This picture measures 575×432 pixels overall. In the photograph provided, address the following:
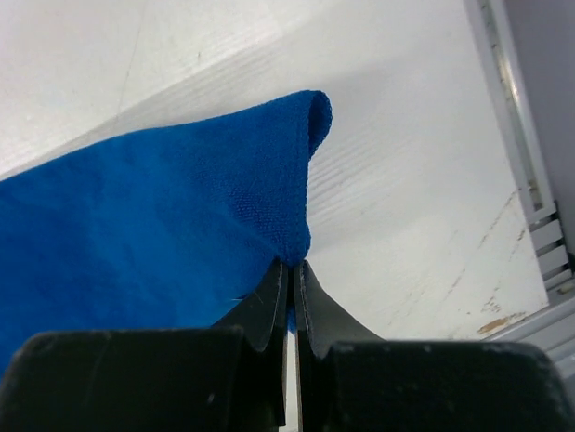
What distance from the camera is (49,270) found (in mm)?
266

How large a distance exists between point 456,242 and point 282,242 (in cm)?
21.4

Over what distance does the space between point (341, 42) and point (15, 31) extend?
20.7cm

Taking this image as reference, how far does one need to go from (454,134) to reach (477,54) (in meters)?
0.058

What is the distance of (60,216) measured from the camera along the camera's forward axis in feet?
0.839

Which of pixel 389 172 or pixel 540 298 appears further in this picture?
pixel 540 298

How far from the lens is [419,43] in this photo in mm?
258

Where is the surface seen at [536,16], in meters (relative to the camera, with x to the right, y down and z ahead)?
(0.180, -0.144, 0.260)

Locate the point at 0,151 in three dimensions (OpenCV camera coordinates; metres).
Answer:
(-0.195, -0.043, 0.250)

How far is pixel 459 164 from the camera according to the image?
289mm

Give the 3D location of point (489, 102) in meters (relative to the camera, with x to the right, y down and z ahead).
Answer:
(0.155, -0.087, 0.276)

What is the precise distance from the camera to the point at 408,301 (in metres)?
0.323

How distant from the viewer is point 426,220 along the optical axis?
11.83 inches

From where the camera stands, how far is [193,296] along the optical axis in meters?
0.262

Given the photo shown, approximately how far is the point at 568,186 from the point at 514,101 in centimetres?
9.7

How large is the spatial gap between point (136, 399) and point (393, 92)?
0.274 meters

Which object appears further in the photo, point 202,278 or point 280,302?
point 202,278

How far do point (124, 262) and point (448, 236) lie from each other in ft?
0.852

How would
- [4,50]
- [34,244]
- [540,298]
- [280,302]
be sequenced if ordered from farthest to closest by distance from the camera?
[540,298], [34,244], [4,50], [280,302]

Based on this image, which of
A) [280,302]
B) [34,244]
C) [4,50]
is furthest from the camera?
[34,244]

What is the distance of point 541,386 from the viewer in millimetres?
30

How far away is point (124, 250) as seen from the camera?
0.263 m
